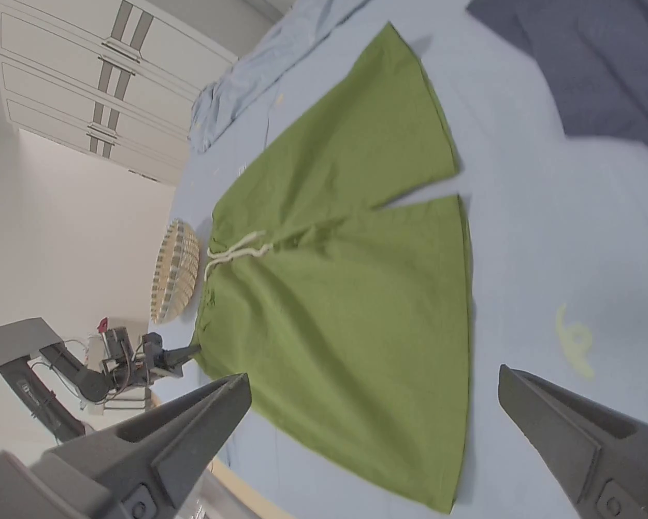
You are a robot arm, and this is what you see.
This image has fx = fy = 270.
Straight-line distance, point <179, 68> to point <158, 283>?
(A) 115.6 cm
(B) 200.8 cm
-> A
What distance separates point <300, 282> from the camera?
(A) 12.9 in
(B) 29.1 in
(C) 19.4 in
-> A
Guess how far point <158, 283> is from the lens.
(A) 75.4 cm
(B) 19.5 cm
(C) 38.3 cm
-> A
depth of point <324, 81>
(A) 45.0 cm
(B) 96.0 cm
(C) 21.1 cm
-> A
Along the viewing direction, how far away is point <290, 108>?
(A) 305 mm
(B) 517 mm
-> B
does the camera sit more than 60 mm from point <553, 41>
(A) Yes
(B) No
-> A
